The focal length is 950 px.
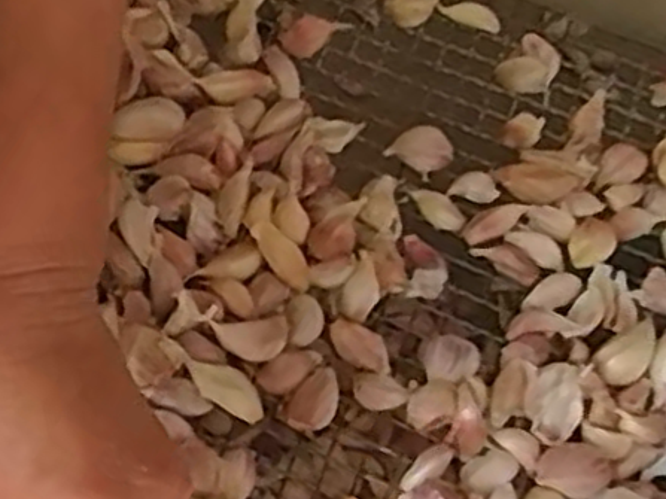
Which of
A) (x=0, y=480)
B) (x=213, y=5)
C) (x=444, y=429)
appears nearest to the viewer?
(x=0, y=480)

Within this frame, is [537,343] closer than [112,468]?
No

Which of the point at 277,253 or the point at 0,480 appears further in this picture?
the point at 277,253

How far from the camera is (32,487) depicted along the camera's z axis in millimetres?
242

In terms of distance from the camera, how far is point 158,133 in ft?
1.351

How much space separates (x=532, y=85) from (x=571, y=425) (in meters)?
0.162

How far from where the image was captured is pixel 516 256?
42.9cm

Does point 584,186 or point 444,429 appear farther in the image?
point 584,186

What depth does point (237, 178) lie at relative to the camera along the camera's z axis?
411 mm

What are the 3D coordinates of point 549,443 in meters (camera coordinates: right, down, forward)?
(0.085, 0.078, 0.396)

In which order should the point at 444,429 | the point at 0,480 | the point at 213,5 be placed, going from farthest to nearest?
the point at 213,5, the point at 444,429, the point at 0,480

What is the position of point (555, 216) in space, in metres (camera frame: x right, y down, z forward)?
(0.095, -0.013, 0.443)

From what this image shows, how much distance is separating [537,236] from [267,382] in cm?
14.0

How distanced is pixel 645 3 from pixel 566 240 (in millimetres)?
116

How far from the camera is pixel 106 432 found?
0.253m

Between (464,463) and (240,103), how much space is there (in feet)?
0.603

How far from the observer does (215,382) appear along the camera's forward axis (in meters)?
0.366

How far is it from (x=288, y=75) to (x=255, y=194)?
65mm

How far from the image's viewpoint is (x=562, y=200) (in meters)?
0.446

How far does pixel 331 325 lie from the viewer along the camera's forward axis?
1.289 feet

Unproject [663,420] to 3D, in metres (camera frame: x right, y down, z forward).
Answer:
(0.133, 0.071, 0.412)

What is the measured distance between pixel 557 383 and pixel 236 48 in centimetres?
20.1

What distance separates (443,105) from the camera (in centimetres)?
46.5
